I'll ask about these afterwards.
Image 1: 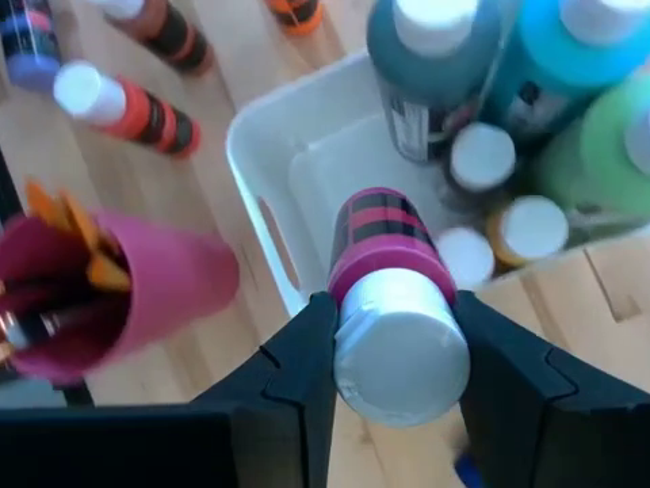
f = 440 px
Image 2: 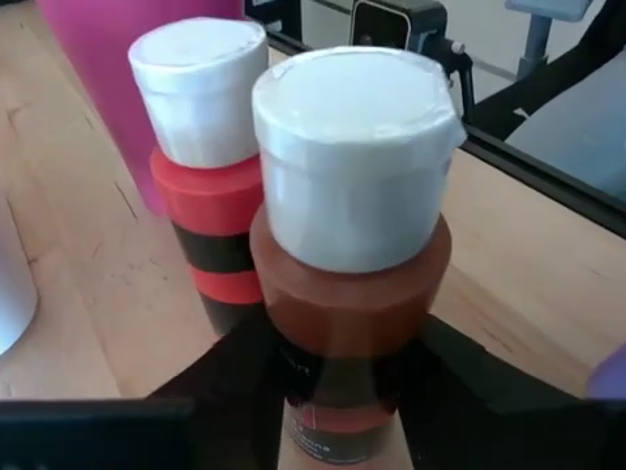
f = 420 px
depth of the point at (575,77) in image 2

The point at (575,77) in image 2 lies at roughly 69cm from the camera.

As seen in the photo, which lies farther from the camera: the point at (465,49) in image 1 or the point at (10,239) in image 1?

Measured from the camera, the farther of the point at (465,49) in image 1 and the point at (10,239) in image 1 is the point at (10,239) in image 1.

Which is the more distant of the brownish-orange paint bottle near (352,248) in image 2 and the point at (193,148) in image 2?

In terms of distance to the camera, between the brownish-orange paint bottle near (352,248) in image 2 and the point at (193,148) in image 2 the larger belongs to the point at (193,148) in image 2.

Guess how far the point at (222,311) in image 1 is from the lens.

Seen from the camera, the point at (222,311) in image 1 lies at a depth of 32cm.

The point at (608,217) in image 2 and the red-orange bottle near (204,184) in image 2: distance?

From the point at (608,217) in image 2 to the red-orange bottle near (204,184) in image 2 it is 17cm.

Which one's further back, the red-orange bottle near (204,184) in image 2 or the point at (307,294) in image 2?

Of the two, the red-orange bottle near (204,184) in image 2 and the point at (307,294) in image 2, the farther is the red-orange bottle near (204,184) in image 2.

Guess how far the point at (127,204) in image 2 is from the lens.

Along the camera's viewing axis, the point at (127,204) in image 2 is 20cm out.

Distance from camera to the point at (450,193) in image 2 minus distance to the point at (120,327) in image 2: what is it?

The camera's distance to the point at (450,193) in image 2 is greater than its distance to the point at (120,327) in image 2 by 4cm.

